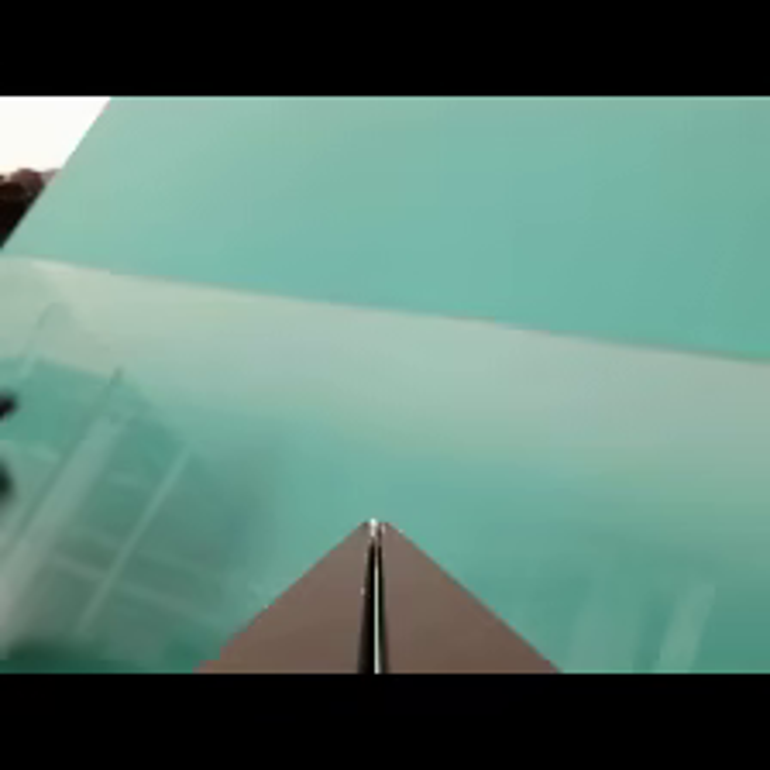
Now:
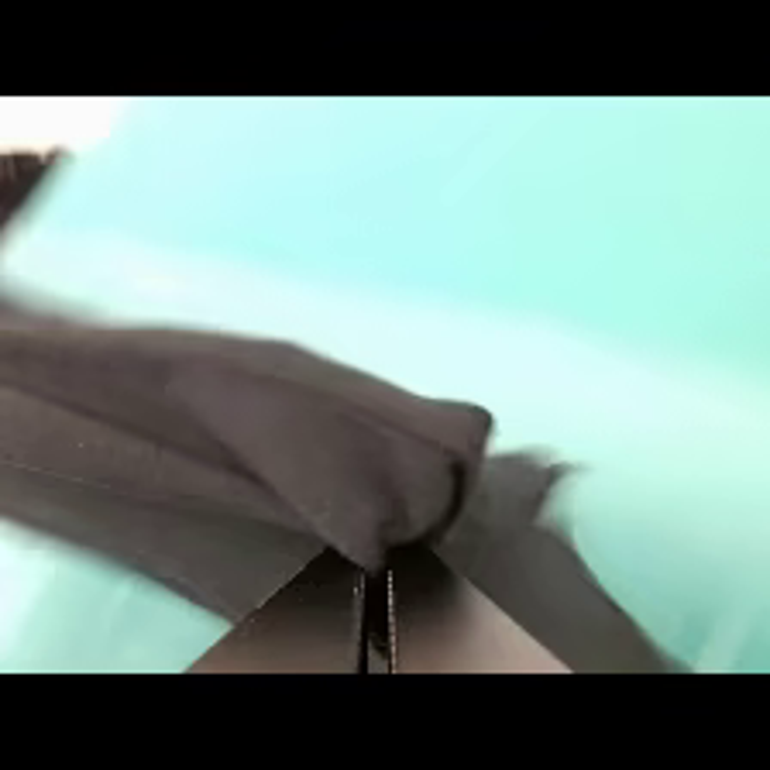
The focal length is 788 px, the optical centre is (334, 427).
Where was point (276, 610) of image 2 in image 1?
on the gripper
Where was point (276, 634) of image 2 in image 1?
on the gripper
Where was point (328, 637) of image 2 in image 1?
on the gripper
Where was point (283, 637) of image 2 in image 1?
on the gripper
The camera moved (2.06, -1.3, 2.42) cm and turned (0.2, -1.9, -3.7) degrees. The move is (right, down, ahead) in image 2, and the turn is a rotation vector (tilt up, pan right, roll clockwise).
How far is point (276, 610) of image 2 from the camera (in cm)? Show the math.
Same point in image 1: it moves with the camera, so can't triangulate
Depth by eye ≈ 12.2 cm
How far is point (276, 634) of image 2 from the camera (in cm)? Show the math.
Same point in image 1: it moves with the camera, so can't triangulate
Depth by eye ≈ 11.5 cm
